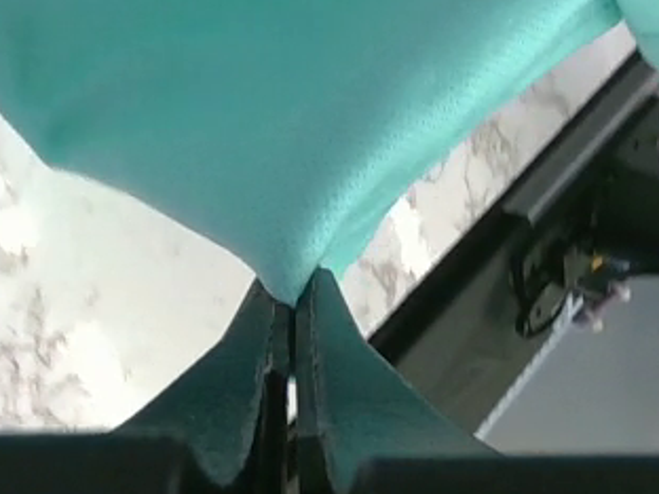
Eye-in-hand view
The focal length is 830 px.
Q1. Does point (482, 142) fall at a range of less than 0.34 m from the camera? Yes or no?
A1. no

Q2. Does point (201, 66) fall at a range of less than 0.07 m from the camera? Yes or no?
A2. no

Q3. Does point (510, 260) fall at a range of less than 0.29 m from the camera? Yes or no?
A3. no

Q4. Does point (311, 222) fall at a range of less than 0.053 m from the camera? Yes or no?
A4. no

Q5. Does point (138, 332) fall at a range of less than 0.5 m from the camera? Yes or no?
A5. yes

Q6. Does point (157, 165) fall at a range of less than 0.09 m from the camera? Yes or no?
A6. no

